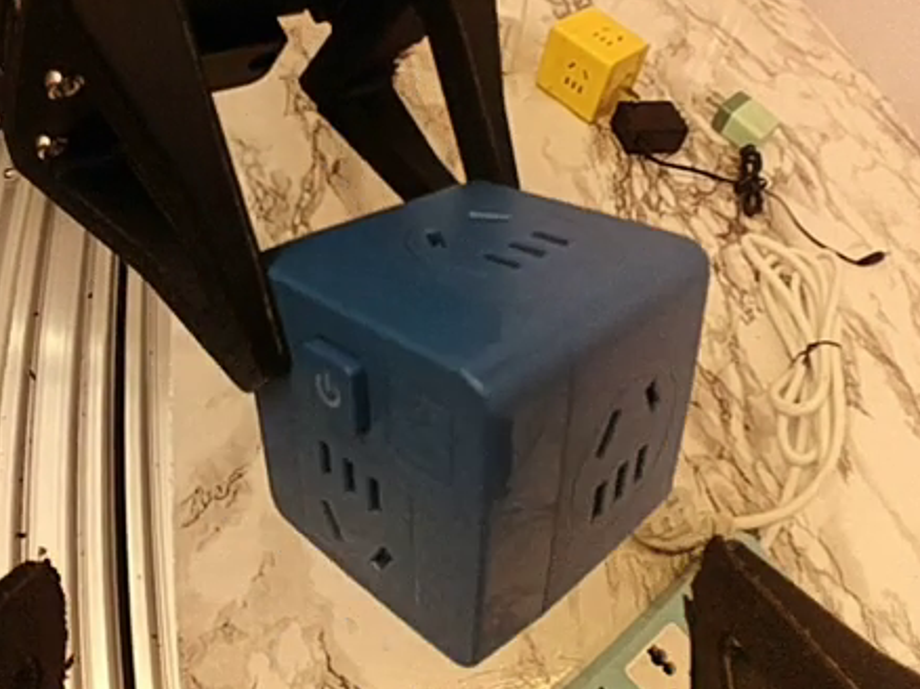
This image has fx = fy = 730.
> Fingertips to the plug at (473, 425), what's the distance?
roughly 1.3 inches
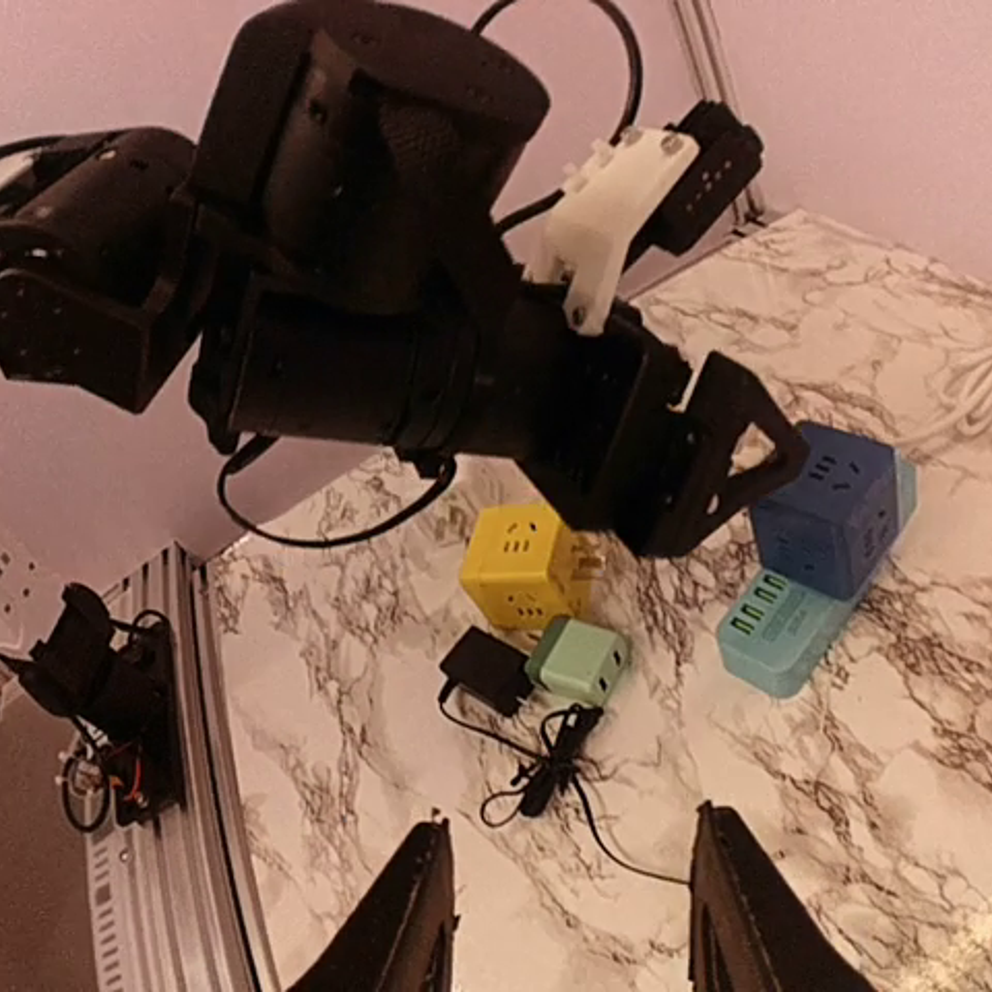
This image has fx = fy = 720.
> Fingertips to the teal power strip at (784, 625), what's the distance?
roughly 11.0 inches
